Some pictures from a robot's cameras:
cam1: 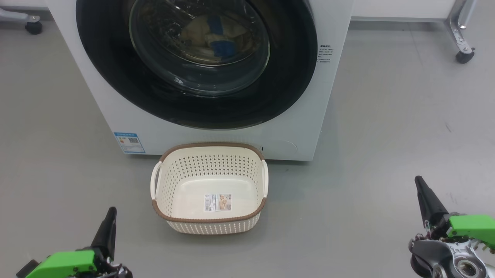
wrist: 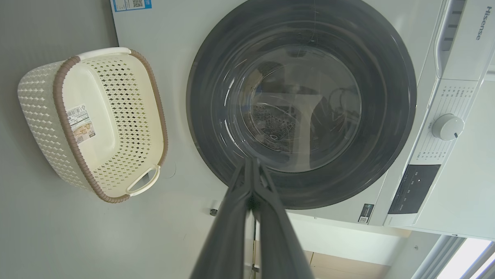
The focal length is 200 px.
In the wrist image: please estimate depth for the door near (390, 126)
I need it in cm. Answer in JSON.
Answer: {"answer_cm": 38.8}
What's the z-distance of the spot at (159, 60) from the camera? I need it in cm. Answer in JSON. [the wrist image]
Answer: {"answer_cm": 47.0}
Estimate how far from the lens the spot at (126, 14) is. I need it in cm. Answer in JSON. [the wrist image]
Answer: {"answer_cm": 44.3}
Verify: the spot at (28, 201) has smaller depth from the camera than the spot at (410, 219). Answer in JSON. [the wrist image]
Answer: {"answer": true}
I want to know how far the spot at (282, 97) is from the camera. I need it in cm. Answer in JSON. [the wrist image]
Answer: {"answer_cm": 47.9}
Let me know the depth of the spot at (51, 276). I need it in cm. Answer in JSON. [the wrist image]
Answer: {"answer_cm": 42.3}
